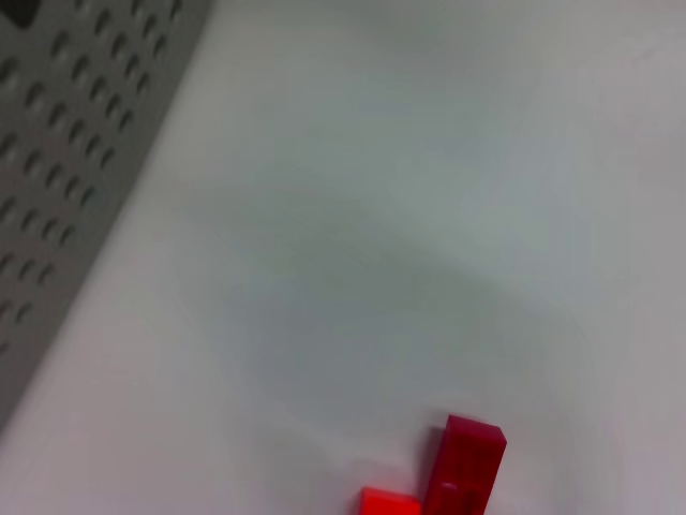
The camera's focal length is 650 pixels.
Prompt: How far is the block at column 463, row 468 from where the picture was taken, in inches?
Response: 7.1

Prompt: Is the camera more than 5in away from point column 401, row 458?
Response: Yes

Prompt: the depth at point column 459, row 426, in inches?
Response: 7.2

Prompt: Give the depth of point column 547, row 63 relative to the camera. Measure in inches.
Response: 8.0

Prompt: Let me know the depth of point column 167, row 459. Measure in inches.
Response: 7.3

Prompt: Looking at this photo, what's the depth of point column 62, row 422, in inches?
Response: 7.3

Prompt: Give the depth of point column 598, row 153 relative to the camera. Measure in inches.
Response: 8.0

